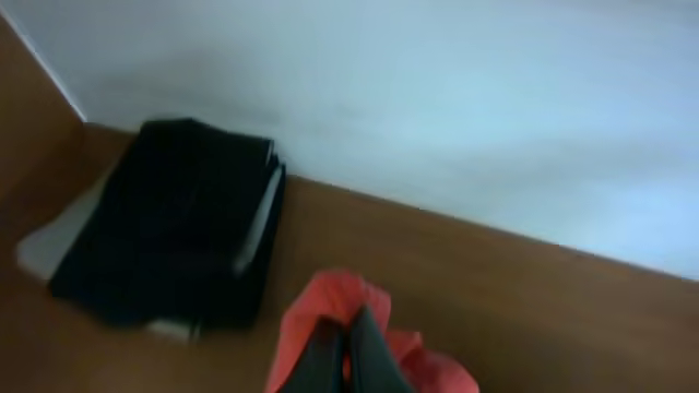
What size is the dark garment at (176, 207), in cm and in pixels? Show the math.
Real size ≈ 30.5 cm
Edges: (147, 321), (198, 122)
Size in the image = sqrt((198 - 147)^2 + (321 - 122)^2) = 205 px
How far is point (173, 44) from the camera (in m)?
0.464
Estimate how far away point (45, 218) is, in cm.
55.6
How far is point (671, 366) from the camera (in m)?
0.472
